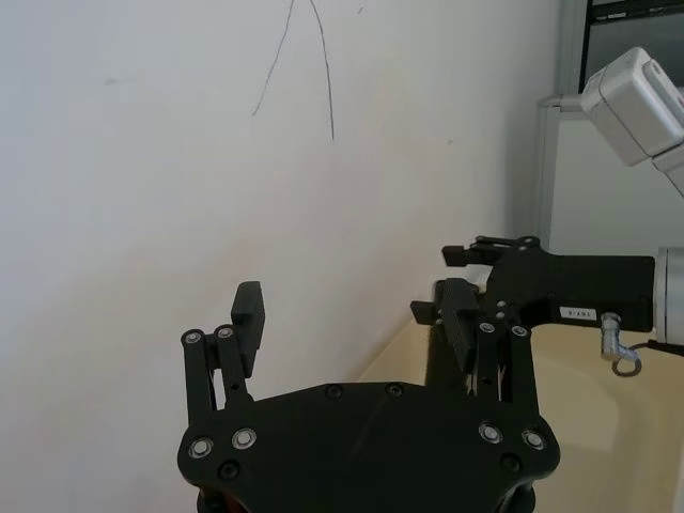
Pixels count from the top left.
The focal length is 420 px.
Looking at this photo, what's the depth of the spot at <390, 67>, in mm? About 367 mm.
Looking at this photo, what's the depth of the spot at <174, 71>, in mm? About 223 mm.
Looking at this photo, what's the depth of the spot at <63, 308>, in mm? About 207 mm.
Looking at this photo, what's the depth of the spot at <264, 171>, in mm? About 287 mm.
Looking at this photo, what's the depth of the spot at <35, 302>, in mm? About 197 mm.
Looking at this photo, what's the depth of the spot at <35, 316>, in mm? About 198 mm.
